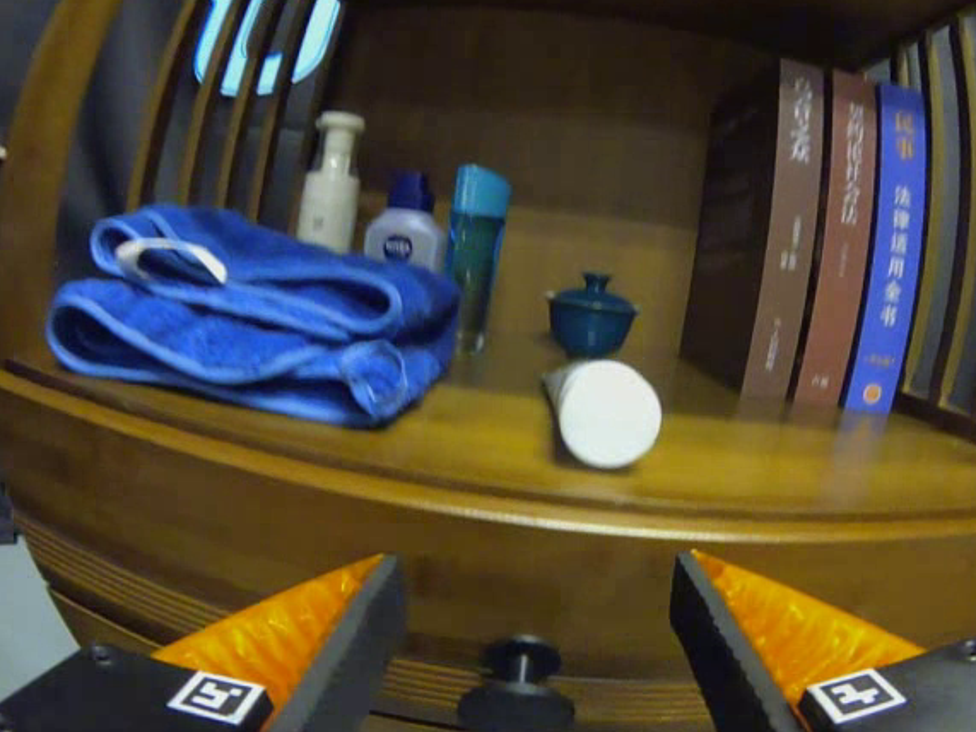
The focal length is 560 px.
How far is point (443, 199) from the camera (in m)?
0.49
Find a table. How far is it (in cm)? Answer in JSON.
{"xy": [807, 466], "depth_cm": 21.5}
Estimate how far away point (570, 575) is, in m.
0.15
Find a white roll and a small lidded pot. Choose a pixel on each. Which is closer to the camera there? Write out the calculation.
White roll: at (607, 414), depth: about 18.8 cm
Small lidded pot: at (592, 313), depth: about 39.3 cm
Compare the depths: 18.8 < 39.3
Closer: white roll
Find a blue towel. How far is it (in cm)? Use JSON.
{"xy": [243, 310], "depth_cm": 20.1}
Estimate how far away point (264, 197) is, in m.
0.41
